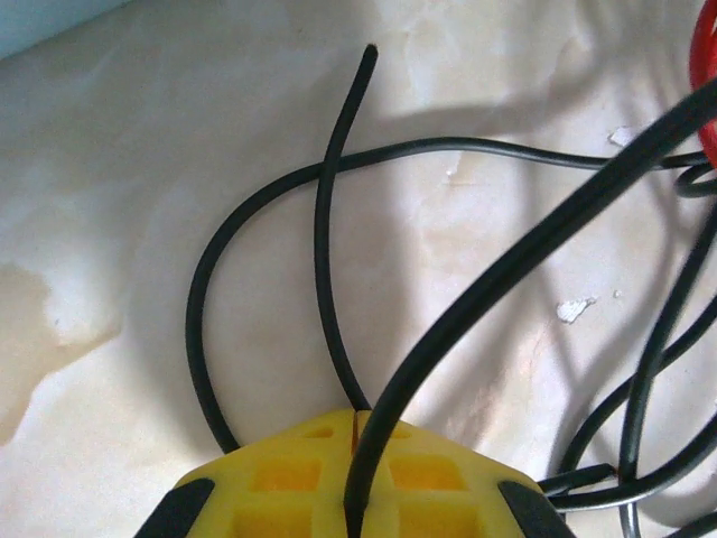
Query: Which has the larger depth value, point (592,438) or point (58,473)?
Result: Point (592,438)
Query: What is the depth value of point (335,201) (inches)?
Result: 3.9in
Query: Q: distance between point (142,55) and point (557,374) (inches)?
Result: 4.7in
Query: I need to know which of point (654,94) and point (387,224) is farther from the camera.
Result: Point (654,94)
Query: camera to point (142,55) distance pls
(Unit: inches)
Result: 3.7in
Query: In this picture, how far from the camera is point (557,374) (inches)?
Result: 4.3in
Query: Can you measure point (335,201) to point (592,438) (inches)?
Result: 3.4in
